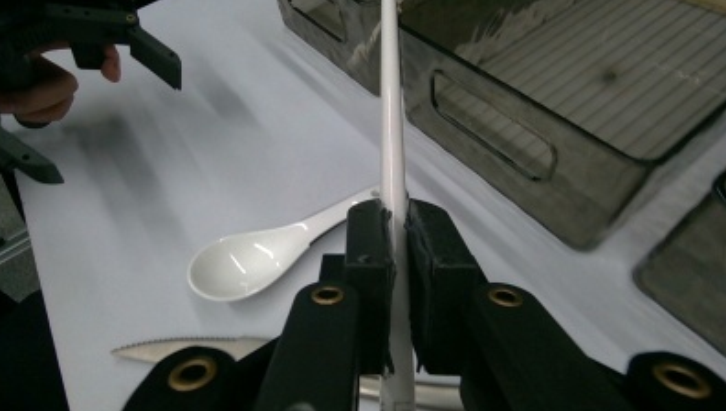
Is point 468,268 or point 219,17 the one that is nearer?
point 468,268

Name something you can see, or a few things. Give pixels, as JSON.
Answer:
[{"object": "white chopstick", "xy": [391, 120]}]

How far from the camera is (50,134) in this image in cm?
33.8

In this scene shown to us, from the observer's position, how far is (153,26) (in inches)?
16.35

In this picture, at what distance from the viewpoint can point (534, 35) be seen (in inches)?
12.55

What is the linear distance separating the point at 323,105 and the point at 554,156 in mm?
180

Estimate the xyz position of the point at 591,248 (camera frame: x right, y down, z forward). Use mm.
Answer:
(120, 23, 211)

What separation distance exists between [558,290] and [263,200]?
183 millimetres

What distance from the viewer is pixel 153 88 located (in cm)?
35.5

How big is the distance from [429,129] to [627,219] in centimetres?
12.4

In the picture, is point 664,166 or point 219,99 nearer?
point 664,166

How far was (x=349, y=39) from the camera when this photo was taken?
283 millimetres

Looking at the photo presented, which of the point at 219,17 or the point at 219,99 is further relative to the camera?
the point at 219,17

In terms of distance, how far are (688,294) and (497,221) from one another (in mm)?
90

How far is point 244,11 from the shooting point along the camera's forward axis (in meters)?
0.404

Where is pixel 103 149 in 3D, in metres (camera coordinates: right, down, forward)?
(-0.212, -0.046, 0.318)

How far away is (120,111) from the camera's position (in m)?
0.344

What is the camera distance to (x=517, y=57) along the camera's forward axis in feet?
1.005
